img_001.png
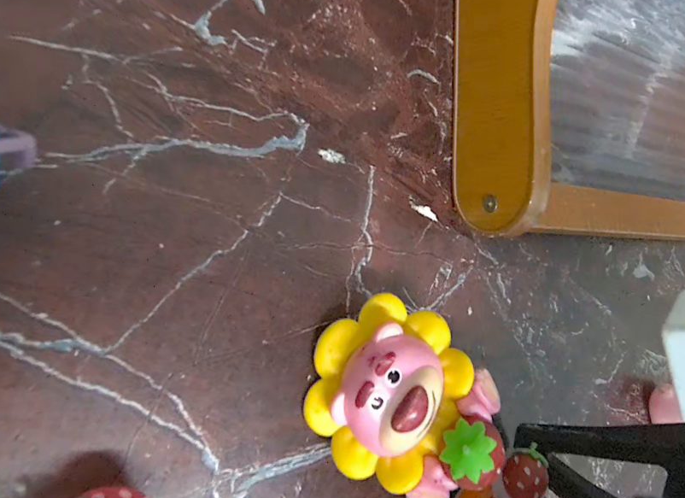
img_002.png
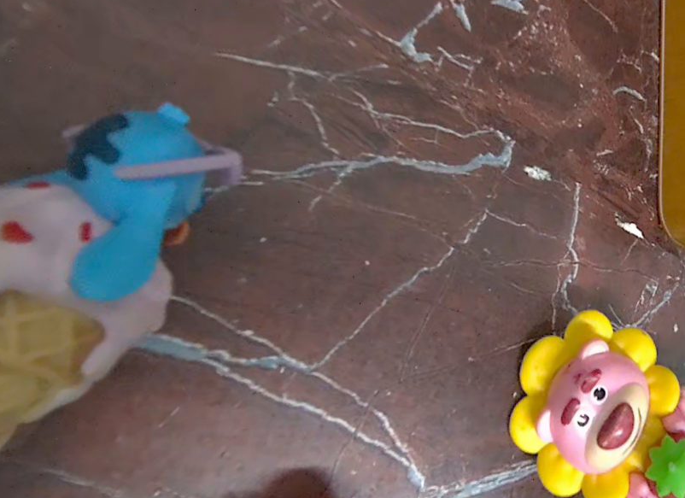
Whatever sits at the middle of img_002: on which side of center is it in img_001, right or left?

left

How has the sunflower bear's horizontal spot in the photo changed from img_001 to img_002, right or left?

right

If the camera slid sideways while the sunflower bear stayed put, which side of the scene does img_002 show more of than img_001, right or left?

left

